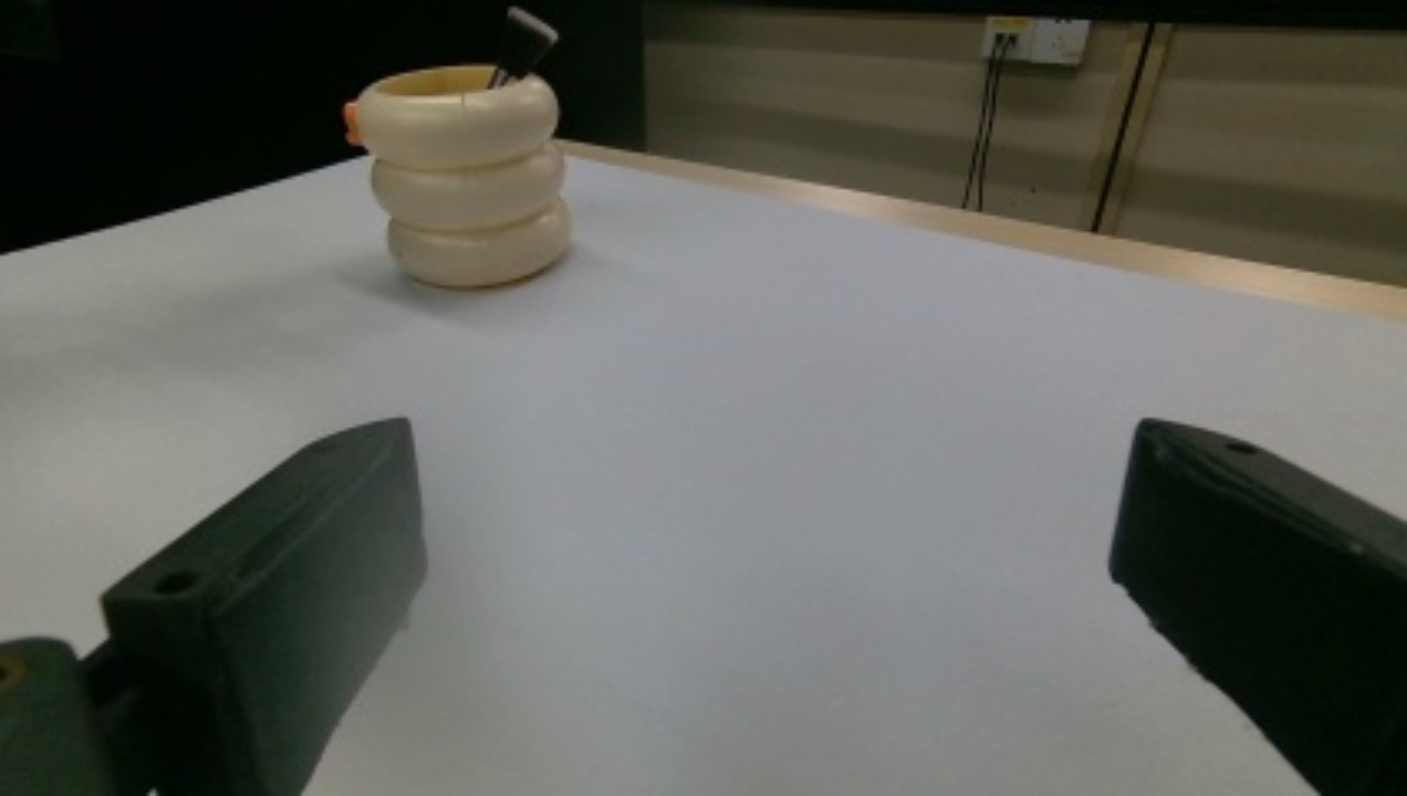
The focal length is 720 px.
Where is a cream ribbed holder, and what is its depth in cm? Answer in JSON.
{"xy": [456, 137], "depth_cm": 33.9}
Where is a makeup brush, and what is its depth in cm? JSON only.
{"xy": [529, 38], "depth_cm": 36.8}
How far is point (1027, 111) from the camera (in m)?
1.33
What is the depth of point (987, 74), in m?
1.33
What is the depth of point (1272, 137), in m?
1.18
